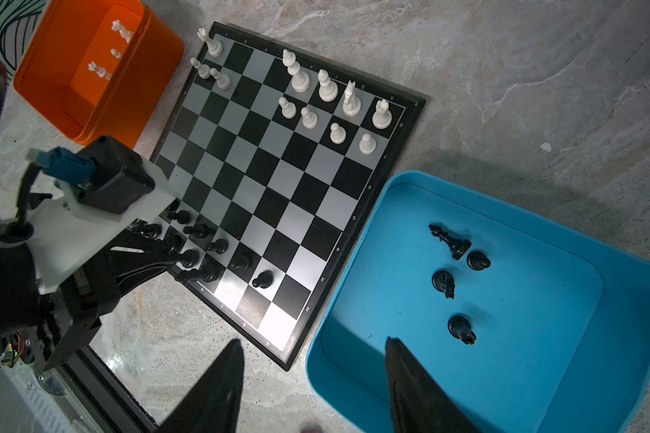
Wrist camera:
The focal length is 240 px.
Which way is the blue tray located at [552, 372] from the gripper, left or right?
right
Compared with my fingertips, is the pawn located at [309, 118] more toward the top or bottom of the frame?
top
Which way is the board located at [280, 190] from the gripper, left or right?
left
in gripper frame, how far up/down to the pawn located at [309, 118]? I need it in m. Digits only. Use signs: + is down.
-0.056
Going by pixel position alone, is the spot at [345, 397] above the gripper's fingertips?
no
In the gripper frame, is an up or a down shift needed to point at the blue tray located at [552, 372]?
down
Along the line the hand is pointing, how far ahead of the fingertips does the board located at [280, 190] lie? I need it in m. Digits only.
0.183
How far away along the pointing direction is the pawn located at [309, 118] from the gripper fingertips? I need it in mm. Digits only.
205
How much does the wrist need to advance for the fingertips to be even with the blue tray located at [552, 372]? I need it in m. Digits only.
0.057
